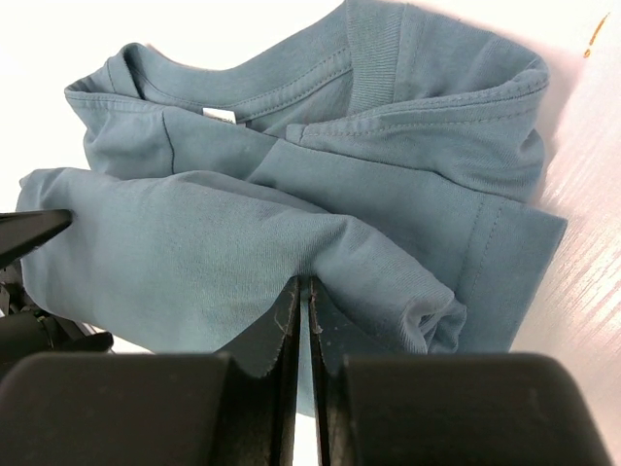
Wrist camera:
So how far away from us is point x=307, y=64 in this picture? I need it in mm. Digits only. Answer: 171
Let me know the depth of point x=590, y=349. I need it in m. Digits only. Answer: 0.135
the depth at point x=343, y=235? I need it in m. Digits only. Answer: 0.133
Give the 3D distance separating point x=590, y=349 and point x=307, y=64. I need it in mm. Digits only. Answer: 159
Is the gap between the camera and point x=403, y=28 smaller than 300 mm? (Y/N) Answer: Y.
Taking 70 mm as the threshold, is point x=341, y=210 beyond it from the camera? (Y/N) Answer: Y.
